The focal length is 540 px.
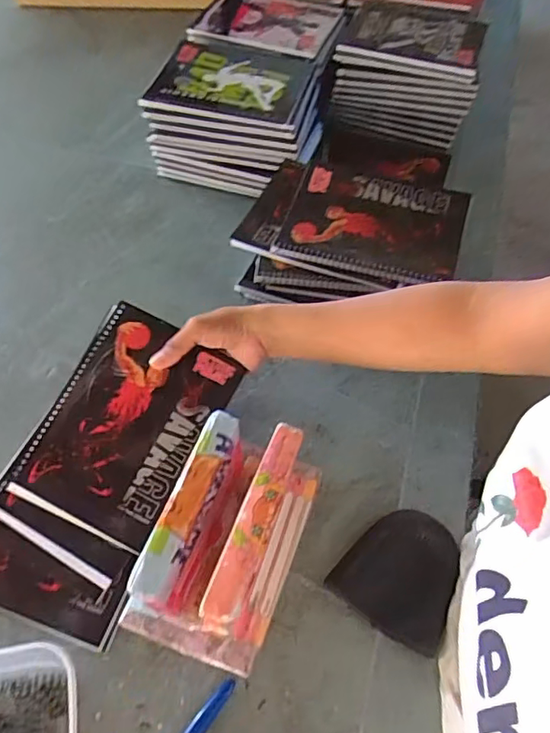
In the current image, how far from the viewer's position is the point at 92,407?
1.661 ft

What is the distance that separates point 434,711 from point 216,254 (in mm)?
540

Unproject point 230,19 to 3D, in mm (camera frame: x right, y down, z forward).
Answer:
(-69, -535, 835)

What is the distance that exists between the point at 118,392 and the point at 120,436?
42 mm

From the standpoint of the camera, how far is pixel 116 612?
1.483ft

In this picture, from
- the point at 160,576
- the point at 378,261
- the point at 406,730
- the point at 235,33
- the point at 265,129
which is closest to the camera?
the point at 160,576

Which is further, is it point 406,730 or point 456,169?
point 456,169

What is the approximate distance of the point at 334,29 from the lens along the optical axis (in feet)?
2.89

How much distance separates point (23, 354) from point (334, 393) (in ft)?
1.17

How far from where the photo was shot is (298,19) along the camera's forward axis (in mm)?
865

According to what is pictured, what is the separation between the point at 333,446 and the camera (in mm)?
565

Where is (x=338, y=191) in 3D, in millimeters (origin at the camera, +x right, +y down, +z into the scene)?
(76, -210, 650)

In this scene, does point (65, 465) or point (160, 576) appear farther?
point (65, 465)

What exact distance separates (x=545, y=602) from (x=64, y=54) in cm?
130.6

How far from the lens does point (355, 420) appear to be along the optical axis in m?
0.58

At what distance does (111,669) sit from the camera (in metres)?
0.44

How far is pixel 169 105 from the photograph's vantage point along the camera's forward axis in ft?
2.30

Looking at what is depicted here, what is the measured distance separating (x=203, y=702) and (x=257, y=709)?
4.3 centimetres

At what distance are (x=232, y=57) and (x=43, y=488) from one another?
643 millimetres

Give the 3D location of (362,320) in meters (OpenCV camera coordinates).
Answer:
(0.080, -0.042, 0.492)

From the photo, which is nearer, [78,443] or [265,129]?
[78,443]

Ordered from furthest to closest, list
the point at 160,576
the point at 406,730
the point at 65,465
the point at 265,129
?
the point at 265,129, the point at 65,465, the point at 406,730, the point at 160,576

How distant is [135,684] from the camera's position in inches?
17.32
